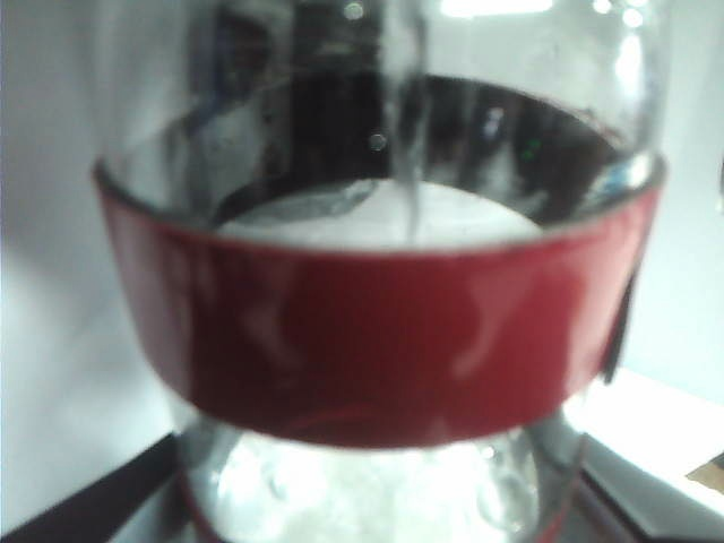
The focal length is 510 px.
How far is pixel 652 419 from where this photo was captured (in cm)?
20.7

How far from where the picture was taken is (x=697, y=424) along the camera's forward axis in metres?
0.212

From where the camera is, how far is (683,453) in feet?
0.673
